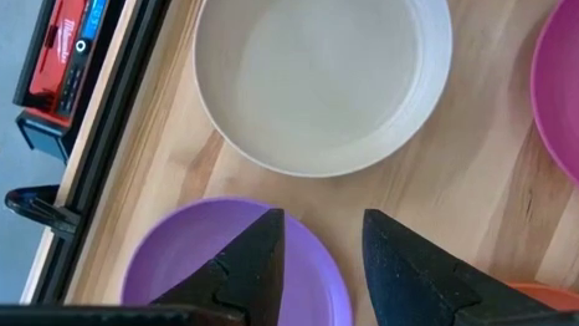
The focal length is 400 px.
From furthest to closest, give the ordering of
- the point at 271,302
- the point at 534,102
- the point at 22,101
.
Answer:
the point at 22,101, the point at 534,102, the point at 271,302

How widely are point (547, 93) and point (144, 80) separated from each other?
1.083 feet

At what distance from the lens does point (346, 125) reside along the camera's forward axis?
325 mm

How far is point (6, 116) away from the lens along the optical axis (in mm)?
1443

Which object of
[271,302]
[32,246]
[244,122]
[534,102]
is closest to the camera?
[271,302]

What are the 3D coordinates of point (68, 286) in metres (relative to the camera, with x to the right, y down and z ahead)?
(-0.211, 0.118, 0.385)

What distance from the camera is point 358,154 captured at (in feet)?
1.009

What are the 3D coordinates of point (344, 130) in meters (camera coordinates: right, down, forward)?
(0.045, -0.027, 0.326)

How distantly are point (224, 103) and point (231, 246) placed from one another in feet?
0.871

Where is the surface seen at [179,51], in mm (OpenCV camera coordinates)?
(-99, -100, 362)

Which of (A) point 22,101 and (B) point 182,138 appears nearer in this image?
(B) point 182,138

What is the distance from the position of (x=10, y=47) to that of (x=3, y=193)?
526 mm

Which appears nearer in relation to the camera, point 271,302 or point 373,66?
point 271,302

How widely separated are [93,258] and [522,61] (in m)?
0.405

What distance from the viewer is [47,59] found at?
0.914m

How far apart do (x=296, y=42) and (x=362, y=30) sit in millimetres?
55

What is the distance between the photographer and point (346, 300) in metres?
0.302

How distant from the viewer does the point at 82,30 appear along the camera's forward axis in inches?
35.75

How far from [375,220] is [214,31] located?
0.276 metres

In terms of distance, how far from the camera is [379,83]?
1.047ft

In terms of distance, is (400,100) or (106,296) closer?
(400,100)

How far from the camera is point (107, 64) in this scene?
367 mm

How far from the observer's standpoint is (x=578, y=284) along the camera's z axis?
290mm
